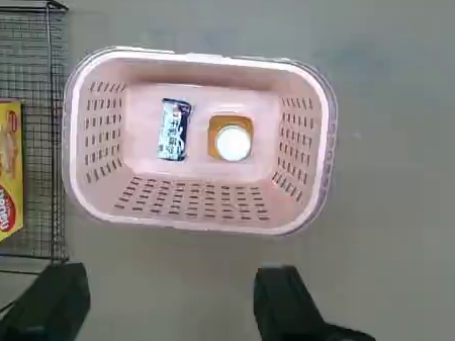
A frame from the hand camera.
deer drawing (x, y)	no deer drawing in view
packet pixel	(172, 129)
pixel of the bottle	(232, 143)
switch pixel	not in this picture
